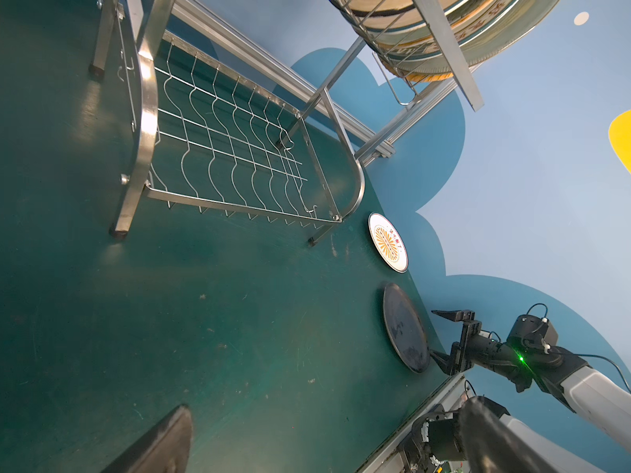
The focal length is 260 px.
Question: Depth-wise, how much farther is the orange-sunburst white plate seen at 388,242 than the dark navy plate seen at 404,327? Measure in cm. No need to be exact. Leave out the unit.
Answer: 13

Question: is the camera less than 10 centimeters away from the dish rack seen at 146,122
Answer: No

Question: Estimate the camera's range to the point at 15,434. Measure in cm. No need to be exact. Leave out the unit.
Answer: 19

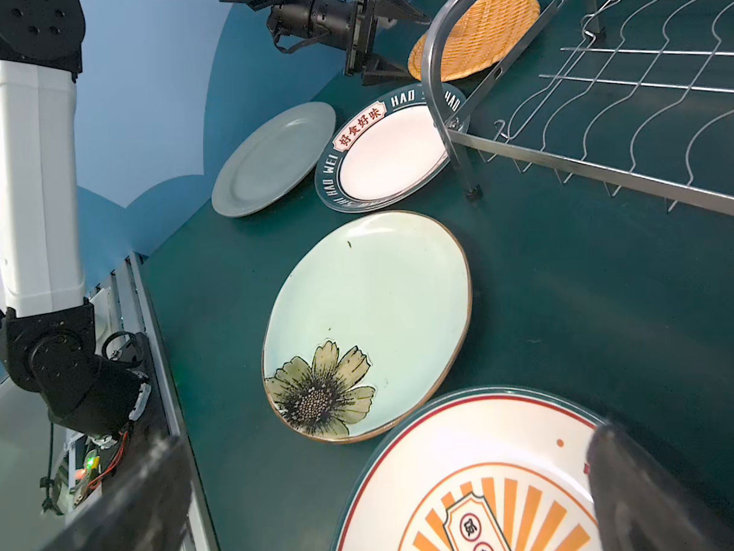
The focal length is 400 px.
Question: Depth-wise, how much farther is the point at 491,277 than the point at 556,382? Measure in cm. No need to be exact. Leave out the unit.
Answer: 6

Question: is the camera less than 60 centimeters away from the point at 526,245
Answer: Yes

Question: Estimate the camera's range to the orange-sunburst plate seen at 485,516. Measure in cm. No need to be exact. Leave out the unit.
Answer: 24

